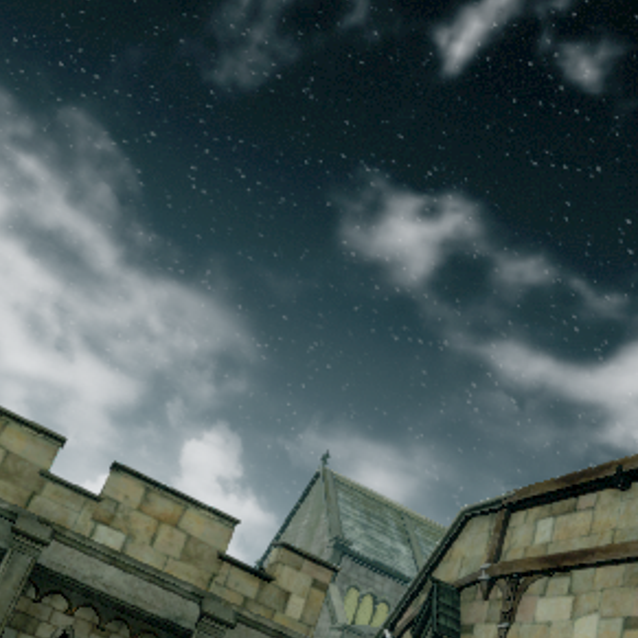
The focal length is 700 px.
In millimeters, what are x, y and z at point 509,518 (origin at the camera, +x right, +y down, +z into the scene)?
(4350, 4743, 16339)

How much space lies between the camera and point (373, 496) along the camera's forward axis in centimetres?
4454

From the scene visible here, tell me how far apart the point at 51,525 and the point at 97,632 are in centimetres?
203

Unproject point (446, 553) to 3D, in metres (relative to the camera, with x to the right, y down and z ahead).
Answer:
(3.23, 6.12, 17.71)

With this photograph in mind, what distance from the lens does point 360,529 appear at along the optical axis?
40037 millimetres

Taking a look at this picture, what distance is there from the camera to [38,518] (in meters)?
10.9

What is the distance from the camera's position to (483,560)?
16.2m

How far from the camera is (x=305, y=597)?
12.6 metres

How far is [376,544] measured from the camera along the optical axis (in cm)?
3939

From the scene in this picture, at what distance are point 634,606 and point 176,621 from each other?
25.7 feet

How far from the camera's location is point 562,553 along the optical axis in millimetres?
13885

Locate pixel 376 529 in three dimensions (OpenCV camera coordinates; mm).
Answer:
(3368, 12804, 41052)

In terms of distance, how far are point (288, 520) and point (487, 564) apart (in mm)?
29920

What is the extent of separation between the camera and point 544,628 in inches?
526

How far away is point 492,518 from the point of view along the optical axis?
1691 centimetres
